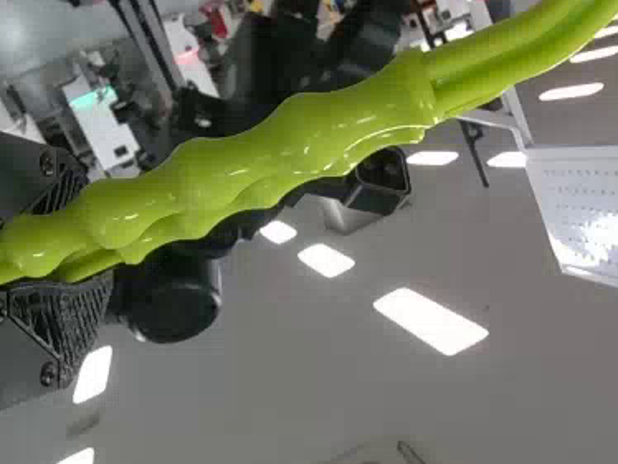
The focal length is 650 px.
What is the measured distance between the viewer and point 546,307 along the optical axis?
3.332 meters

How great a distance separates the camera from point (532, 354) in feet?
9.883

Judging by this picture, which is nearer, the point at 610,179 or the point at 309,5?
the point at 309,5

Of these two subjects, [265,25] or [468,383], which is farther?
[468,383]

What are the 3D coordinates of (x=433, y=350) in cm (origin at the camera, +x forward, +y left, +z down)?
(341.5, -66.6, 63.6)

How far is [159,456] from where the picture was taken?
11.590 feet

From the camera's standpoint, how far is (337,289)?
4.690 meters

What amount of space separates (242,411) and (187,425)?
1.196ft

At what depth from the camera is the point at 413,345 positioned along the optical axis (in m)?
3.551

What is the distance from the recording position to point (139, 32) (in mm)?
2992

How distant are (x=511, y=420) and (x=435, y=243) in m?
2.215

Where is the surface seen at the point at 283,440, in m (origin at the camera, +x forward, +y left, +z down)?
(3.196, 0.127, 1.042)

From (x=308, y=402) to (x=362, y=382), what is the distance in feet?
1.023

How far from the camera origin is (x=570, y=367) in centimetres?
280.5

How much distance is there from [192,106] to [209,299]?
158mm

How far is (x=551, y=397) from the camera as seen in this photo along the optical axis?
267.4cm

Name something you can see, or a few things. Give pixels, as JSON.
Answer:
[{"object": "green basket handle", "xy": [281, 160]}]

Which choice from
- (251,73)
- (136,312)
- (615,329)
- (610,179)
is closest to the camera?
(251,73)
